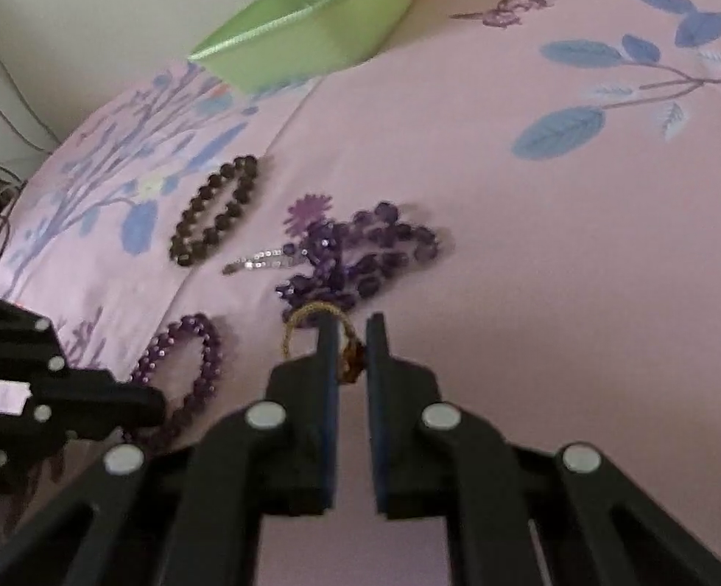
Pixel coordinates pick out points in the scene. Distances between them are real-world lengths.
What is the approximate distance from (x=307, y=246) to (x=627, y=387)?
0.13 meters

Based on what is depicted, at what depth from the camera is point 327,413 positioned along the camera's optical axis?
0.09 m

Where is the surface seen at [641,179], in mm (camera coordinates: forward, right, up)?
(133, 98, 36)

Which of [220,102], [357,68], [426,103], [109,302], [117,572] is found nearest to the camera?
[117,572]

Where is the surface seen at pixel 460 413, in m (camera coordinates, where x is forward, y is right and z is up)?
(0.085, 0.019, -0.024)

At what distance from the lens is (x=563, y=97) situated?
0.570 ft

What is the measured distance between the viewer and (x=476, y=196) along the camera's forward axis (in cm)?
16.4

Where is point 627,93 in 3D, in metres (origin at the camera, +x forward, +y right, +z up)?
(0.156, 0.116, 0.081)

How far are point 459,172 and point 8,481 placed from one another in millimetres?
219

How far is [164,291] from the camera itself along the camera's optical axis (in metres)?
0.22

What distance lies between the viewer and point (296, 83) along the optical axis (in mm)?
309

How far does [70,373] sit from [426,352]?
14.7 centimetres

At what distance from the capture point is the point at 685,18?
0.17 metres

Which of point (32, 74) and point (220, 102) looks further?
point (32, 74)

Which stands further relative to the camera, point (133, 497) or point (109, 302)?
point (109, 302)

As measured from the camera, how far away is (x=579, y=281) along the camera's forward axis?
0.13 metres

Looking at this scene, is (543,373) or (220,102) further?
(220,102)

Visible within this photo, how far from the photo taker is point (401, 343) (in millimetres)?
144

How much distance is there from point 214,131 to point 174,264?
0.14 metres

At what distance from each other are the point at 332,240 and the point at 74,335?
0.19m

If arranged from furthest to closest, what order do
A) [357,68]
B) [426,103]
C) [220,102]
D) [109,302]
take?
[220,102] → [357,68] → [109,302] → [426,103]

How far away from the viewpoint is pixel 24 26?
0.51 m
